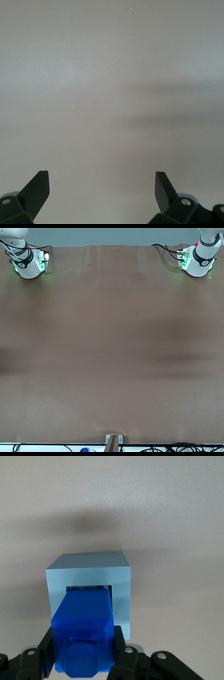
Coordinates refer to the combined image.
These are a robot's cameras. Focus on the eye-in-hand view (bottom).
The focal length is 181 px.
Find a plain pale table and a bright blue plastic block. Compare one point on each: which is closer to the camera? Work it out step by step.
Plain pale table: at (179, 512), depth: about 24.7 cm
Bright blue plastic block: at (83, 636), depth: about 13.1 cm
Compare the depths: 13.1 < 24.7
Answer: bright blue plastic block
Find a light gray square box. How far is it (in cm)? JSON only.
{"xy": [88, 579], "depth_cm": 19.4}
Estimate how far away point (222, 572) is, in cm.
26.8
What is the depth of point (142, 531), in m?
0.26
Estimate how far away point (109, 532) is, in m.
0.26
